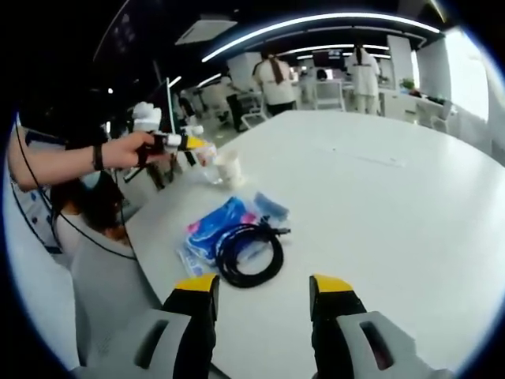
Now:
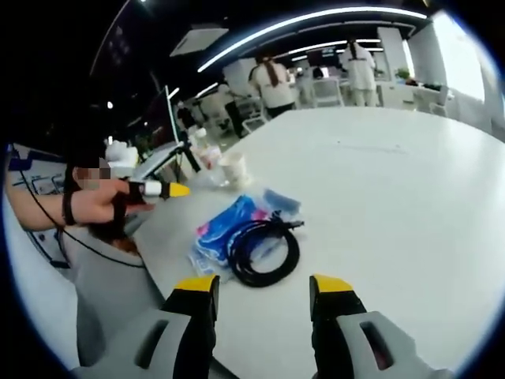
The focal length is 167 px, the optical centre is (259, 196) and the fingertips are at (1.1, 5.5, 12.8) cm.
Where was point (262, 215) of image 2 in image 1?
[251, 218]
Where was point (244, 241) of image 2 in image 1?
[232, 242]
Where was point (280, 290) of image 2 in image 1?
[265, 292]
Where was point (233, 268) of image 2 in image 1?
[221, 267]
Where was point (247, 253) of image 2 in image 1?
[234, 255]
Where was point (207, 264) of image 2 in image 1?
[196, 262]
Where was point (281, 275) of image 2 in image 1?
[265, 277]
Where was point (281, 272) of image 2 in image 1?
[265, 274]
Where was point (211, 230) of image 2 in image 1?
[202, 228]
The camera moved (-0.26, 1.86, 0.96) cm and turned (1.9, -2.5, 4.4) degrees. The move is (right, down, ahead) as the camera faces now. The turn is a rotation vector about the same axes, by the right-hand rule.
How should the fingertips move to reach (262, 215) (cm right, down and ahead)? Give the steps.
In image 1: (251, 218)
Lens distortion: small
Without the rotation = (251, 218) rotated by (-1.9, 2.5, -4.4) degrees = (260, 224)
Parallax in y = 224 - 215 = 9 px, too small to triangulate
Estimated depth ~ 30.1 cm
Right of the camera = (x - centre x) * depth / focal length = (262 - 259) * 30.1 / 167 = 0.5 cm
Down from the camera = (y - centre y) * depth / focal length = (215 - 196) * 30.1 / 167 = 3.4 cm
Offset = (right, down, depth) - fingertips = (0.5, 3.4, 30.1) - (1.1, 5.5, 12.8) = (-0.6, -2.1, 17.3) cm
If I closed now, would that point be between the fingertips? no
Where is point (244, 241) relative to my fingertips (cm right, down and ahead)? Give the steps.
In image 1: (232, 242)
Lens distortion: small
Without the rotation = (232, 242) rotated by (-1.9, 2.5, -4.4) degrees = (243, 249)
Parallax in y = 249 - 241 = 8 px, too small to triangulate
Estimated depth ~ 25.9 cm
Right of the camera = (x - centre x) * depth / focal length = (244 - 259) * 25.9 / 167 = -2.3 cm
Down from the camera = (y - centre y) * depth / focal length = (241 - 196) * 25.9 / 167 = 7.0 cm
Offset = (right, down, depth) - fingertips = (-2.3, 7.0, 25.9) - (1.1, 5.5, 12.8) = (-3.4, 1.5, 13.1) cm
If I closed now, would that point be between the fingertips? no
